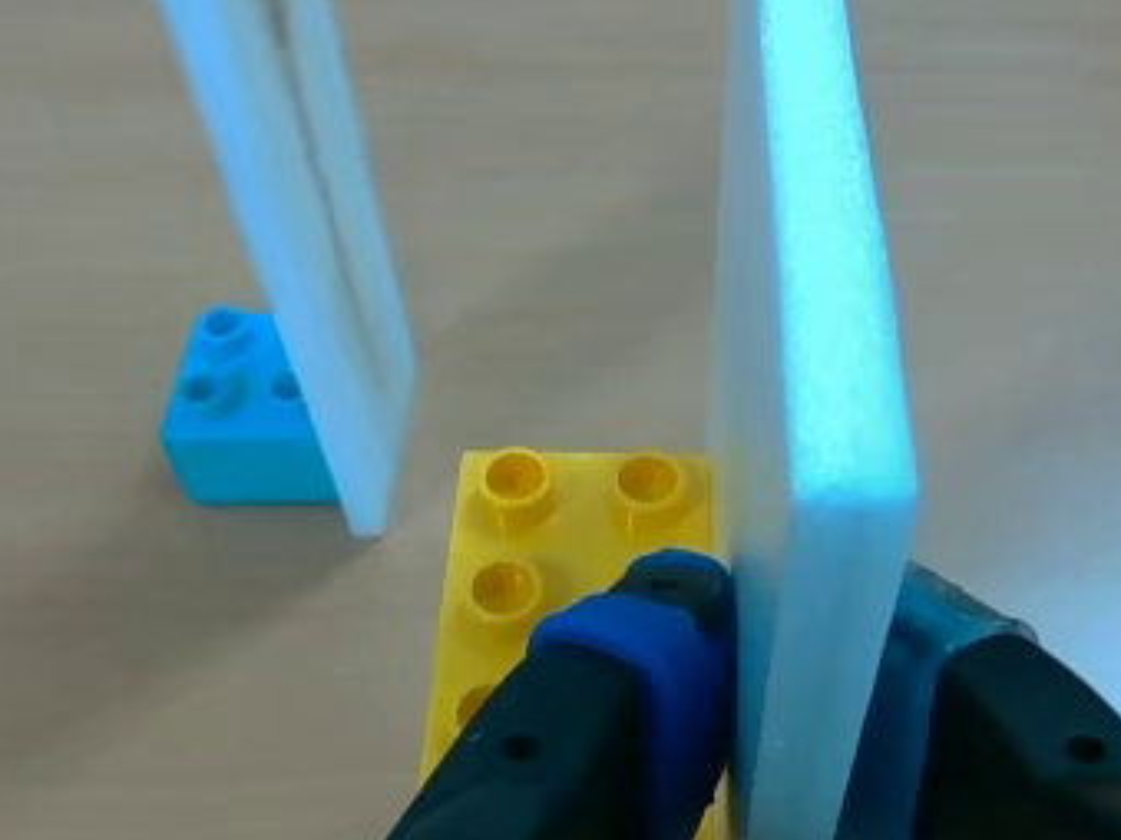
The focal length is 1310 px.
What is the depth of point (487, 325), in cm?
25.8
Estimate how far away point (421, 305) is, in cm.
26.1
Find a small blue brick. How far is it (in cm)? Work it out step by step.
Pixel: (246, 405)
Opposite edges: (195, 323), (265, 505)
Span in pixels = √((265 − 195)² + (505 − 323)²) = 195 px
True span ≈ 3.3 cm
Distance = focal length × true span / span in pixels = 1310 × 3.3 / 195 = 22.2 cm
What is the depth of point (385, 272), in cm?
21.9
